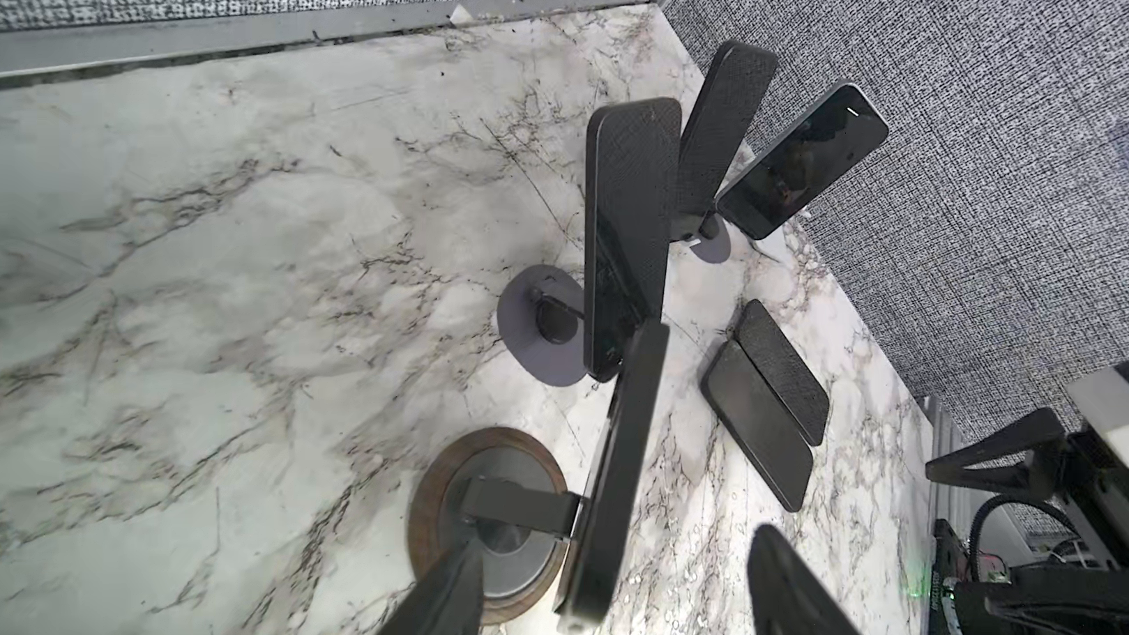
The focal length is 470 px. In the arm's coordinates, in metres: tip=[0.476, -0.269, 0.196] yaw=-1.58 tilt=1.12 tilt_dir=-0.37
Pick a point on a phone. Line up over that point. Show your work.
Phone: pixel (614, 473)
Where the gripper would land: (603, 558)
Error right in the picture ≈ 0.003 m
Error up in the picture ≈ 0.016 m
Picture right, in the arm's axes = (cos(yaw), sin(yaw)) = (cos(-1.58), sin(-1.58)) = (-0.009, -1.000)
Picture up, in the arm's axes = (-sin(yaw), cos(yaw)) = (1.000, -0.009)
Move = error right × picture right + error up × picture up = 0.003 × (-0.009, -1.000) + 0.016 × (1.000, -0.009) = (0.016, -0.003) m
New position = tip + move = (0.476, -0.269) + (0.016, -0.003) = (0.492, -0.272) m
Length of the move = √(0.016² + (-0.003)²) = 0.016 m
Lined up to begin with (within 0.02 m)? 0.016 < 0.02, so yes
